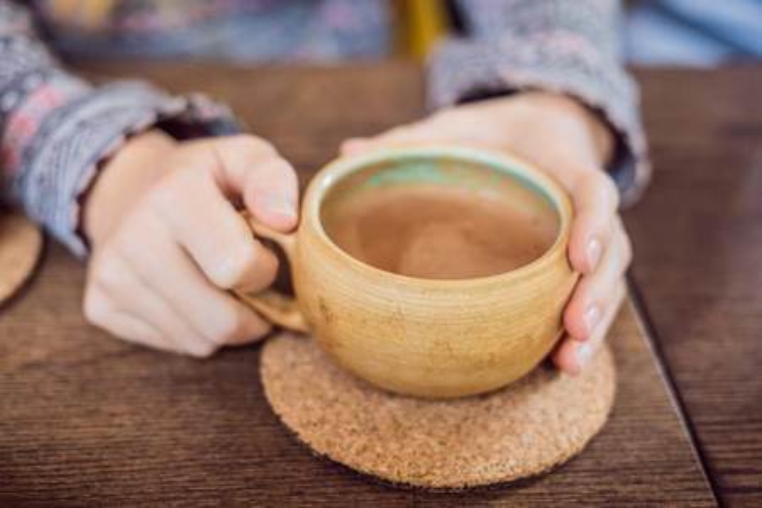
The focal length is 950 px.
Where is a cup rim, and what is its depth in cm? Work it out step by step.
Position in the image: (437, 149)
Opposite edges: (309, 190), (569, 214)
Span in the image = √((569 − 309)² + (214 − 190)²) = 261 px
Actual span ≈ 9.0 cm
Depth = focal length × actual span ÷ span in the image = 950 × 9.0 ÷ 261 = 32.8 cm
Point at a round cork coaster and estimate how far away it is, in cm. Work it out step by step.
Position in the image: (434, 424)
Opposite edges: (268, 400), (596, 430)
Span in the image = √((596 − 268)² + (430 − 400)²) = 329 px
Actual span ≈ 10.8 cm
Depth = focal length × actual span ÷ span in the image = 950 × 10.8 ÷ 329 = 31.2 cm
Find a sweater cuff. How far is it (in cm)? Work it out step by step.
Position in the image: (95, 143)
Opposite edges: (16, 197), (202, 95)
Span in the image = √((202 − 16)² + (197 − 95)²) = 212 px
Actual span ≈ 8.8 cm
Depth = focal length × actual span ÷ span in the image = 950 × 8.8 ÷ 212 = 39.4 cm
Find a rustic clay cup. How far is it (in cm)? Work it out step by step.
Position in the image: (415, 307)
Opposite edges: (242, 297), (571, 290)
Span in the image = √((571 − 242)² + (297 − 290)²) = 329 px
Actual span ≈ 10.1 cm
Depth = focal length × actual span ÷ span in the image = 950 × 10.1 ÷ 329 = 29.2 cm
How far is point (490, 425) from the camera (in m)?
0.308
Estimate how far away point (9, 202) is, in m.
0.412
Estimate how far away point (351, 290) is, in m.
0.286
